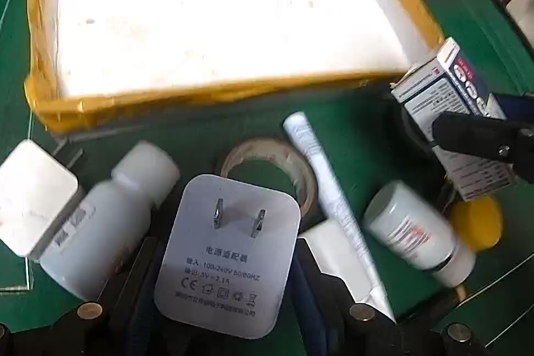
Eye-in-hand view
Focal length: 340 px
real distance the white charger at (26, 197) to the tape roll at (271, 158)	131 mm.
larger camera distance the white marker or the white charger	The white marker.
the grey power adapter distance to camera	95 mm.
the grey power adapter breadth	37 mm.
